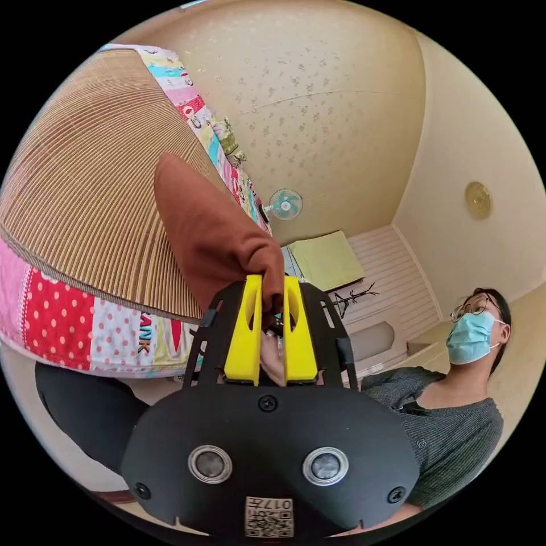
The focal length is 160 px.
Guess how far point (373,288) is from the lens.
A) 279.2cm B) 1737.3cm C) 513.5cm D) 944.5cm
A
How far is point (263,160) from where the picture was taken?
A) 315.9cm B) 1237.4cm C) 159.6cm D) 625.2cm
C
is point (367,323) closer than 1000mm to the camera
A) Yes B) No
B
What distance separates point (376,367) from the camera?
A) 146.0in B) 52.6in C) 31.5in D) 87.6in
D
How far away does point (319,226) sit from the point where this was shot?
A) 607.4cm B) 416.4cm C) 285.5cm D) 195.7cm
C
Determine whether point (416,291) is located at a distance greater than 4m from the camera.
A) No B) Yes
A
